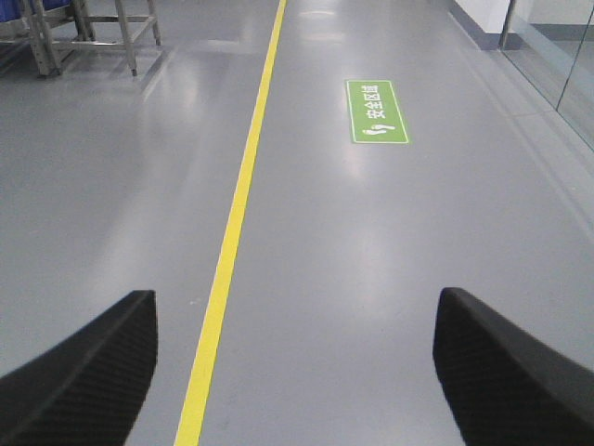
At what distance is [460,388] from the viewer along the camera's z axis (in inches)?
4.16

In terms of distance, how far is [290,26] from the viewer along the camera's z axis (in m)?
3.696

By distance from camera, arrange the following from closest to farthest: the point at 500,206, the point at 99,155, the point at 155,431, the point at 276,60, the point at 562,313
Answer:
the point at 155,431
the point at 562,313
the point at 500,206
the point at 99,155
the point at 276,60

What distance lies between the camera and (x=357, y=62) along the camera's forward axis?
120.96 inches

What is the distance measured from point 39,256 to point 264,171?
0.913 m

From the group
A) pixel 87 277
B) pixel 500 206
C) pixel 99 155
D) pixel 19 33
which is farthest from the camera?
pixel 19 33

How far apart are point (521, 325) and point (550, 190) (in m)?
0.809

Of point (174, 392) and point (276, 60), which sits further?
point (276, 60)

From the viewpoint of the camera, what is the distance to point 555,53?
2.585 meters

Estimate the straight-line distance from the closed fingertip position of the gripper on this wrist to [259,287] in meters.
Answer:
1.371

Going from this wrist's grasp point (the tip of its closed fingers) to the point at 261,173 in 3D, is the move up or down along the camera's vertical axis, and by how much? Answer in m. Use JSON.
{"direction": "up", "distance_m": 0.182}

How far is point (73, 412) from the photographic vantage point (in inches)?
3.06

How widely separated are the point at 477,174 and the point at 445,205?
1.002ft

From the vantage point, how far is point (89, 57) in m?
3.104

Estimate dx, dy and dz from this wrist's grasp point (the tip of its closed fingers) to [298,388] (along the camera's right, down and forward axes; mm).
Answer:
(5, 437, 1069)

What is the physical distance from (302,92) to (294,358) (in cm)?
179.1

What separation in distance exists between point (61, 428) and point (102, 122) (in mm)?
2531

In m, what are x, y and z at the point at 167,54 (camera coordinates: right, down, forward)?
(-0.882, -1.055, 3.161)

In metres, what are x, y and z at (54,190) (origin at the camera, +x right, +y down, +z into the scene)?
(-0.991, -0.074, 1.893)

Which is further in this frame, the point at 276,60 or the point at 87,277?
the point at 276,60

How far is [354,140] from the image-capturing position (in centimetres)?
223.4

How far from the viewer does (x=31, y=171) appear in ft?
6.557

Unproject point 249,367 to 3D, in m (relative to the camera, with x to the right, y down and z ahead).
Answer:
(-0.127, 0.429, 1.238)

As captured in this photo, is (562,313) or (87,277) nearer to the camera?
(562,313)

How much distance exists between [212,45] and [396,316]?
2616mm

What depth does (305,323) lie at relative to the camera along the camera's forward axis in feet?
4.439

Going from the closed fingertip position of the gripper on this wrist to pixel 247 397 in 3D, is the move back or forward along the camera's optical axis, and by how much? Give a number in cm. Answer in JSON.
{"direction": "forward", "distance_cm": 105.0}
